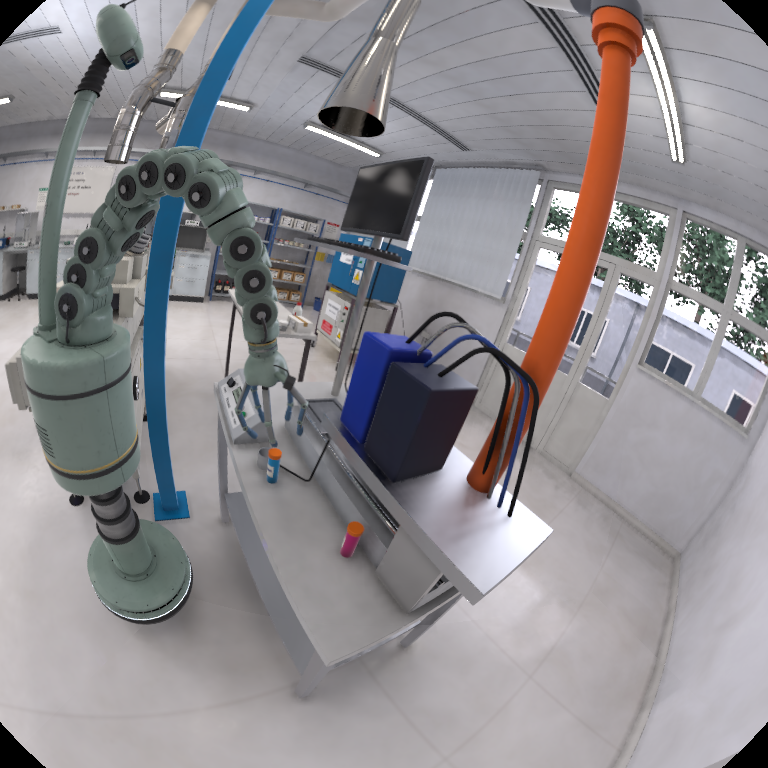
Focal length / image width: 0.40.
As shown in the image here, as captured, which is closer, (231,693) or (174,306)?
(231,693)

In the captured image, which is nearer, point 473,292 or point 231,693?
point 231,693

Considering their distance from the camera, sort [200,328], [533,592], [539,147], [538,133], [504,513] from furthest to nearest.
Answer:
[200,328], [539,147], [538,133], [533,592], [504,513]

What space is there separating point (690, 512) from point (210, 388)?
15.523 feet

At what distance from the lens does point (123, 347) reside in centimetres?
48.8

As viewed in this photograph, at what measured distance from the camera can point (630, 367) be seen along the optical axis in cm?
236.9

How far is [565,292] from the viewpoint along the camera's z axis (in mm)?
447

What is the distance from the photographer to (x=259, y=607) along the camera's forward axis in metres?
1.014

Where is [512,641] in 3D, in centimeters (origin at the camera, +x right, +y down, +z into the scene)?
(65.9, 132.0, 109.3)

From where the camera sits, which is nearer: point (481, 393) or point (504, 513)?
point (504, 513)

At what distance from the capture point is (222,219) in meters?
0.395

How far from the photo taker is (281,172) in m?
4.866

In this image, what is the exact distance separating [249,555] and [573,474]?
3185 mm

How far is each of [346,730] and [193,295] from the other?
5.823 metres

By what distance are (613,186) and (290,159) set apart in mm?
6470

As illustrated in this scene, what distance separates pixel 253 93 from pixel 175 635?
506.4 centimetres

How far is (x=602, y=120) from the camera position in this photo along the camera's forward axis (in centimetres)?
31.8

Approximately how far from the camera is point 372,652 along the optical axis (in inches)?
37.98

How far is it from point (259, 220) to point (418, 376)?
19.671 feet

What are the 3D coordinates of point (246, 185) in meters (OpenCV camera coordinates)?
(-2.629, -3.795, 4.640)

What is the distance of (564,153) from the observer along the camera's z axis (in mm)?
2250

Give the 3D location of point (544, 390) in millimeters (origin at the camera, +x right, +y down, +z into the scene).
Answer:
(292, 12, 509)

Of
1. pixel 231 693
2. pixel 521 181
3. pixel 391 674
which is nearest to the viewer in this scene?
pixel 231 693
